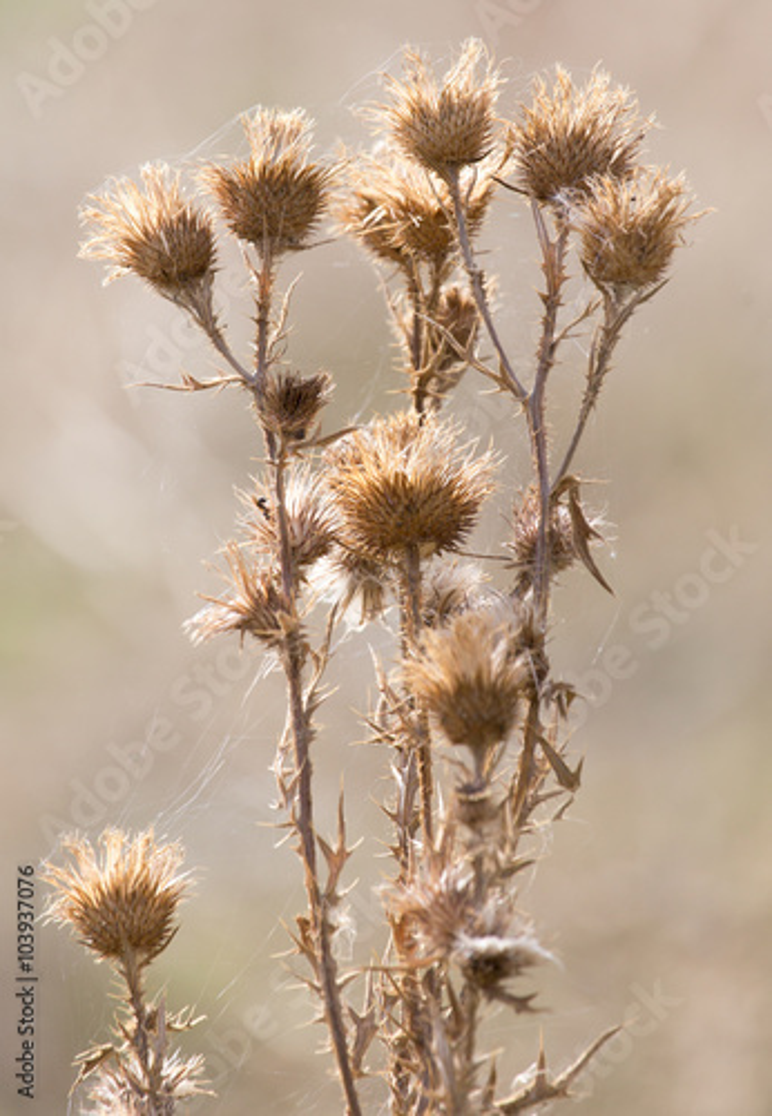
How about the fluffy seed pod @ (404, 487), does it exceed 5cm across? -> no
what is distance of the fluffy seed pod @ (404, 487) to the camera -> about 41.1cm
